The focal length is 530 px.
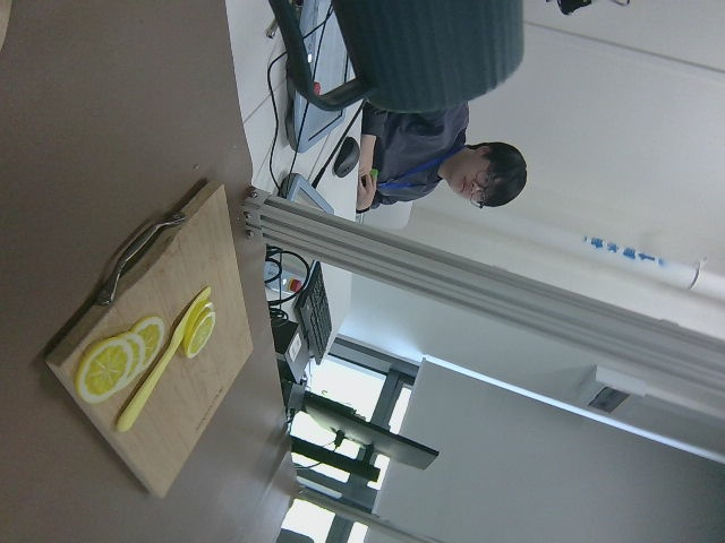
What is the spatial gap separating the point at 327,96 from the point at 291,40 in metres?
0.03

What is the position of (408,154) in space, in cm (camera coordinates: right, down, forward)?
(14.1, -37.6, 164.3)

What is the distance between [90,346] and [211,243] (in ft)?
0.58

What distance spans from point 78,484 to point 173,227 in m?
0.26

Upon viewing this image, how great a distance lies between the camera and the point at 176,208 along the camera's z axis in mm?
510

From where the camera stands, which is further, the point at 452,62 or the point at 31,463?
the point at 31,463

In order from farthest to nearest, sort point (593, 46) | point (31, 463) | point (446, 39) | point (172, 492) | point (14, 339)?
point (593, 46) > point (172, 492) > point (31, 463) > point (14, 339) > point (446, 39)

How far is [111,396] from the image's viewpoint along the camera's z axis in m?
0.48

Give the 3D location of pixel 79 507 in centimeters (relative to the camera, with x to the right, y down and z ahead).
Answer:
(-27.8, 22.9, 51.5)

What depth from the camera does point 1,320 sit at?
35.3 cm

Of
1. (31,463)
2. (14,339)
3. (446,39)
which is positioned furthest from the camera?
(31,463)

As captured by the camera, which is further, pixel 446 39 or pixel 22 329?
pixel 22 329

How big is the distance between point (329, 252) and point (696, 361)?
41.2cm

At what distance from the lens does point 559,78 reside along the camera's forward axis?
2322 mm

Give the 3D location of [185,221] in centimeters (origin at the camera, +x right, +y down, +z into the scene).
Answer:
(-17.0, -5.1, 50.5)

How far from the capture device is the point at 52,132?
344 millimetres

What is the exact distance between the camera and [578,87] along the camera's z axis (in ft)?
7.61

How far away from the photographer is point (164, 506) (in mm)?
711

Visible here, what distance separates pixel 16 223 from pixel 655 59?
96.79 inches

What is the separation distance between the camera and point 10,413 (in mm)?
388

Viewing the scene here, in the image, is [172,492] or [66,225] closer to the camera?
[66,225]

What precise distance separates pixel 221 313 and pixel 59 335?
24.7cm

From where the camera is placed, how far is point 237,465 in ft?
3.16
